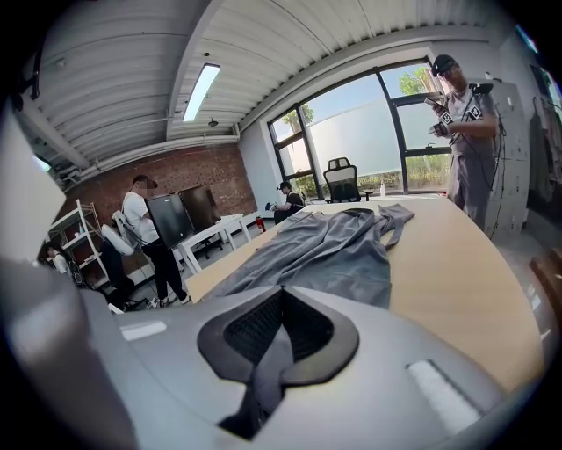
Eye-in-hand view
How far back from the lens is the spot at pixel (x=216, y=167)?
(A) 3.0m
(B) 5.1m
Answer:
A
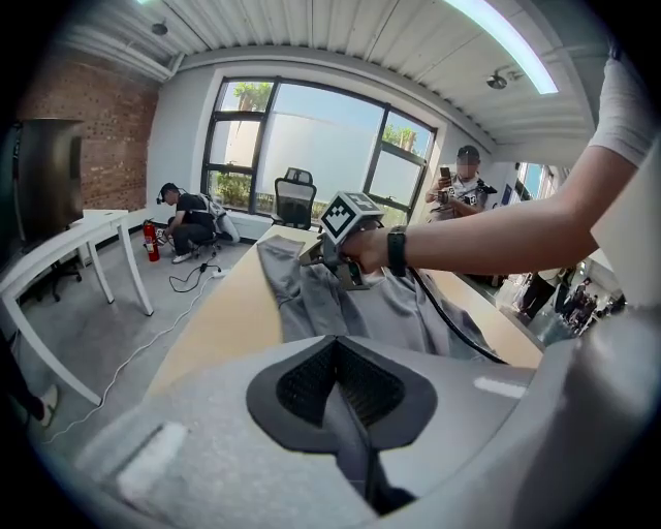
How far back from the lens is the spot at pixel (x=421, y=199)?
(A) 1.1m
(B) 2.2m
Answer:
B
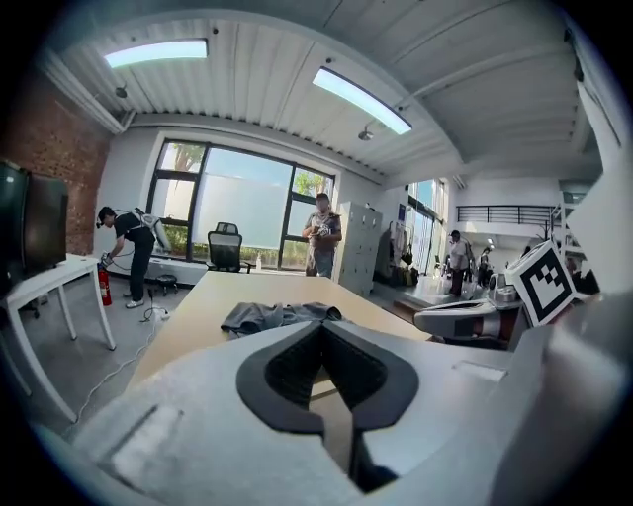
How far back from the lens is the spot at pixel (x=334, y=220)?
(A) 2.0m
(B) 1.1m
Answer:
A
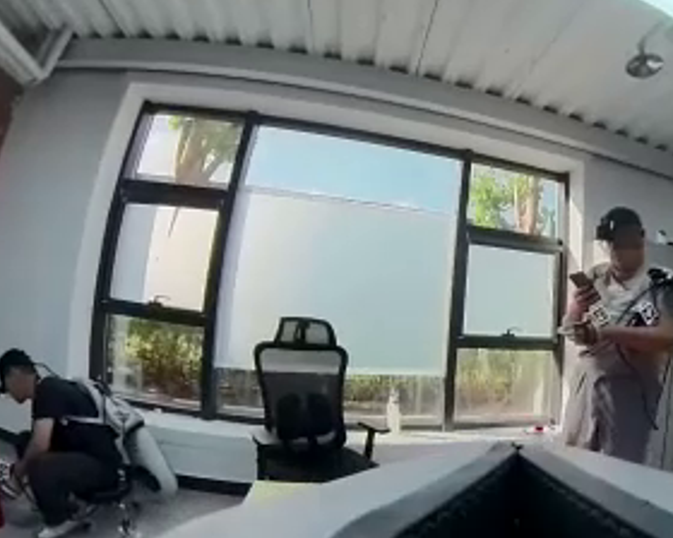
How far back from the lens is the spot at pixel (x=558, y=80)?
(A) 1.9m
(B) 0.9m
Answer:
A
